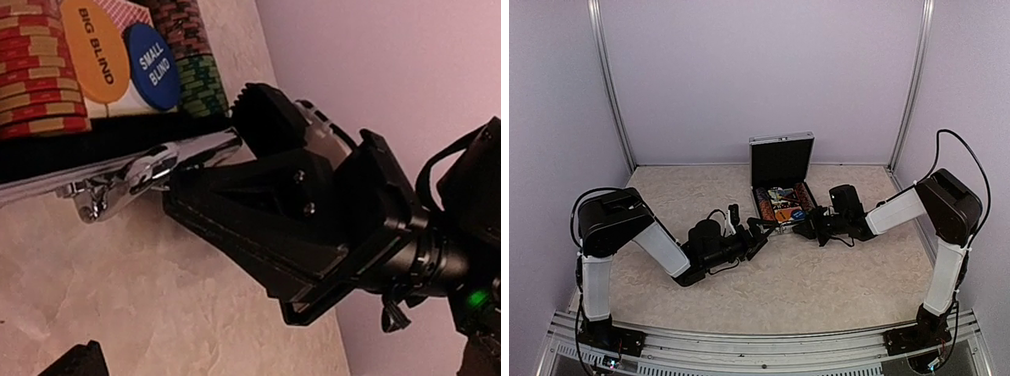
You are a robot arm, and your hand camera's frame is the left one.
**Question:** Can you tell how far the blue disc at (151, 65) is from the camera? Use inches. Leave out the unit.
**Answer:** 7.9

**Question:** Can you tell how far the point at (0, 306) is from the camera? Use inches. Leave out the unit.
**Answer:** 5.0

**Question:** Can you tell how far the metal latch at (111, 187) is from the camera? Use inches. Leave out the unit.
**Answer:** 6.1

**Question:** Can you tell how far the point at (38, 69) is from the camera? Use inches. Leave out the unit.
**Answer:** 4.7

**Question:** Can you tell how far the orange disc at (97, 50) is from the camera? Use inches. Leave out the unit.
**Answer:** 6.6

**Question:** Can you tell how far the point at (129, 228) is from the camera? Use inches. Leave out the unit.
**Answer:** 8.4

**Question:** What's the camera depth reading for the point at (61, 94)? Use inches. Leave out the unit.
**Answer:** 4.9

